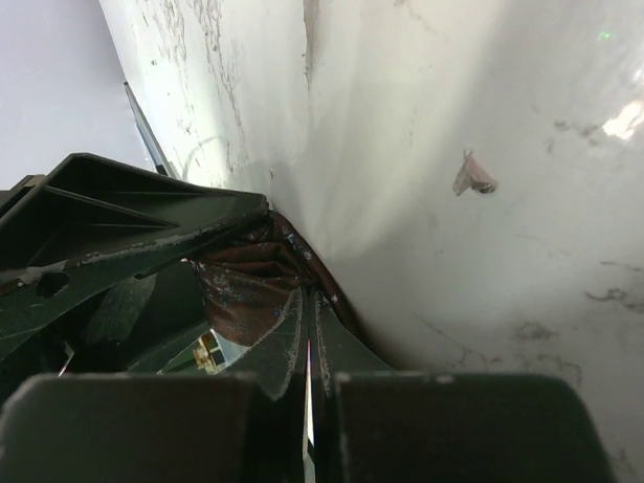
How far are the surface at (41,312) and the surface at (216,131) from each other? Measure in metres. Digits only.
0.127

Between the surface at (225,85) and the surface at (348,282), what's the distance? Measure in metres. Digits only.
0.100

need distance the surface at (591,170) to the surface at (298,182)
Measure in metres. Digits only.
0.097

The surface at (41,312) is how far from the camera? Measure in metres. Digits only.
0.124

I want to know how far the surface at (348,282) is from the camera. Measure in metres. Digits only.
0.131

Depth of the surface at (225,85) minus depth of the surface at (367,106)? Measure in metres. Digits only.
0.084

